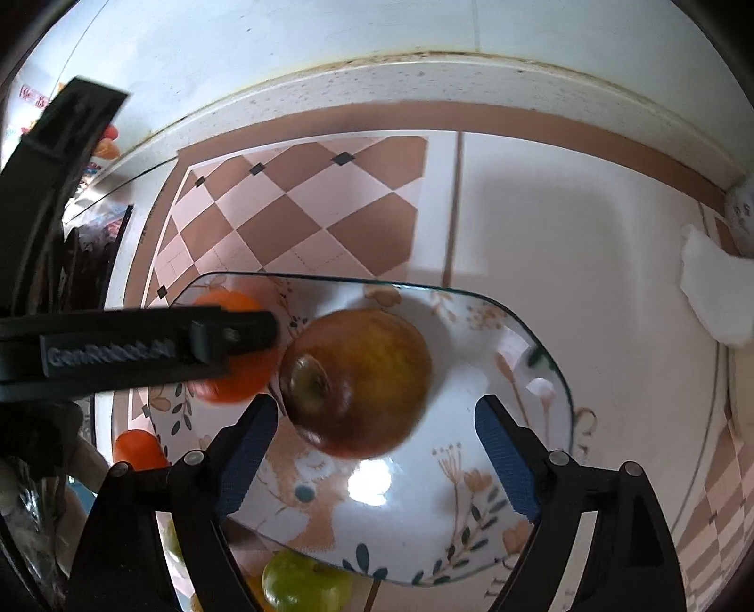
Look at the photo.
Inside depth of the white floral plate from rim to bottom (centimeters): 2.1 cm
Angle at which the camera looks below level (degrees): 71 deg
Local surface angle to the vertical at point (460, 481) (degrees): 87 deg
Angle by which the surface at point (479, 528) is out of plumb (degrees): 54 deg
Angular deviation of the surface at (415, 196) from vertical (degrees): 90 deg
